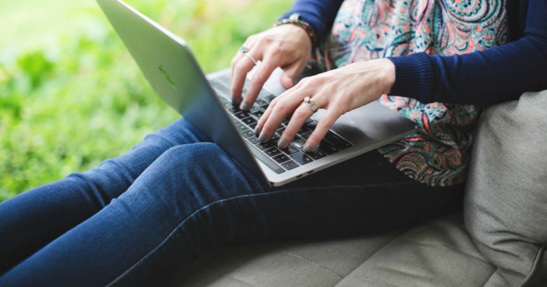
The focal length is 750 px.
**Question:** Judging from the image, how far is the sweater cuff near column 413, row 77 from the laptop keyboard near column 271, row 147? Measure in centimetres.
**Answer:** 21.8 centimetres.

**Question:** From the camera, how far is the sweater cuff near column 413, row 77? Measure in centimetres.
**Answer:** 104.2 centimetres.

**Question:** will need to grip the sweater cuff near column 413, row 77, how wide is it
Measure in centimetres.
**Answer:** 6.8 centimetres.

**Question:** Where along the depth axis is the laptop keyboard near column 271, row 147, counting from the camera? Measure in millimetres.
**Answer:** 1029 millimetres.

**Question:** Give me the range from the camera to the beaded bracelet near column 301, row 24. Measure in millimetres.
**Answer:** 1224 millimetres.

